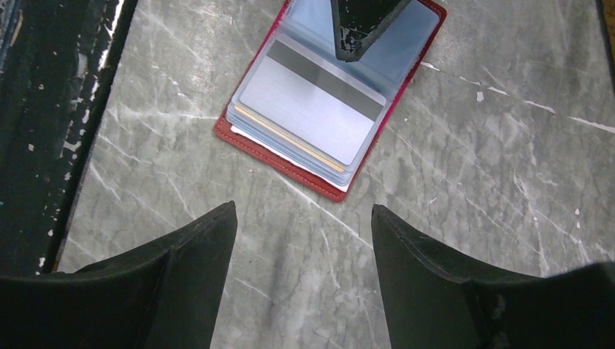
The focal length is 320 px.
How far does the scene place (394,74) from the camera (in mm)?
221

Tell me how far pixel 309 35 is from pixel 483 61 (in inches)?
5.24

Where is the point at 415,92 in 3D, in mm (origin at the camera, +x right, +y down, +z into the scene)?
(80, -61, 232)

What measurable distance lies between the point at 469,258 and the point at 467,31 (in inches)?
8.28

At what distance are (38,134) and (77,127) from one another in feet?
0.083

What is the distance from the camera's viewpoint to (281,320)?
0.234 metres

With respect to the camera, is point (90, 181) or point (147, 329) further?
point (90, 181)

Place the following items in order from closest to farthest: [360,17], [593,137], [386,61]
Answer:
[360,17], [386,61], [593,137]

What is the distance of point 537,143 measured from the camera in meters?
0.240

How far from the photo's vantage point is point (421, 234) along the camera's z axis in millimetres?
104

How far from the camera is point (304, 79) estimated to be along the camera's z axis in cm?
21.2

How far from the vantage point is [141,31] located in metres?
0.219

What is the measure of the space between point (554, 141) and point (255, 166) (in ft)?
0.760

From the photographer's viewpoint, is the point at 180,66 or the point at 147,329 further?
the point at 180,66

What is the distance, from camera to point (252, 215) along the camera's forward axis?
0.229 meters

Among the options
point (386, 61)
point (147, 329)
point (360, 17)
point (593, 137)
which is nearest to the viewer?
point (147, 329)

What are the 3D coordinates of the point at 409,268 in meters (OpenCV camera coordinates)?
(0.029, 0.026, 0.088)

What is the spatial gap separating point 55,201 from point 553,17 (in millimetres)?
388

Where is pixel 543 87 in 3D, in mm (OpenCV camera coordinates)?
(182, -67, 238)

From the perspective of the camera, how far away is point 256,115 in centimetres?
21.0

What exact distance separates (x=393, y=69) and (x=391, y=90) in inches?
0.55

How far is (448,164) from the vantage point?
0.775 ft

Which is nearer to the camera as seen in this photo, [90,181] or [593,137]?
[90,181]
